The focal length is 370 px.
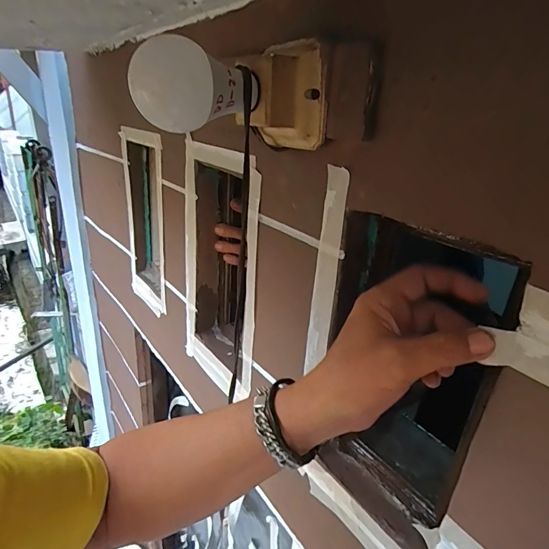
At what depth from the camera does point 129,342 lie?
1309 millimetres

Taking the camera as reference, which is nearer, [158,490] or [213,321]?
[158,490]

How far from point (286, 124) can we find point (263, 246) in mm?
170

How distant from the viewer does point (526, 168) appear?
354mm

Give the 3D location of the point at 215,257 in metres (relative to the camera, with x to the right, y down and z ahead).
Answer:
(-0.100, -0.029, 0.626)

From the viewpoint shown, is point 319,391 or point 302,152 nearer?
point 319,391

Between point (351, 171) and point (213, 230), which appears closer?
point (351, 171)

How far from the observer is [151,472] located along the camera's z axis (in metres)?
0.294

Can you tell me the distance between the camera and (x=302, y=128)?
0.308 m

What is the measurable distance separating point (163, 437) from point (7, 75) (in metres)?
1.049

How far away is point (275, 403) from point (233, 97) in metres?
0.230

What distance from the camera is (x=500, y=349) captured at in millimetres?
241

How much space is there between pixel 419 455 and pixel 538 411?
220 millimetres

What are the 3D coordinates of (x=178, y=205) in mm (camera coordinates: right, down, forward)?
(-164, -117, 630)

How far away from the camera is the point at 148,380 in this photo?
1036 mm

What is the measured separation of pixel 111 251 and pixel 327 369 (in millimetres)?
1098

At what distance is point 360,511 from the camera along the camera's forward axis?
0.385 meters

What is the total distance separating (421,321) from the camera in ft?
0.878

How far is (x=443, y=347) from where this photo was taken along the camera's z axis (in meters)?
0.233

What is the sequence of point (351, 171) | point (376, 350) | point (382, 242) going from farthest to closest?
point (382, 242) → point (351, 171) → point (376, 350)

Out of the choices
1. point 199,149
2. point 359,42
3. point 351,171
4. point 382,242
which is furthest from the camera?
point 199,149

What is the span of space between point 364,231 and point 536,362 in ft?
0.552

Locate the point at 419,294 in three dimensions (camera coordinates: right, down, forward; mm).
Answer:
(104, 14, 265)
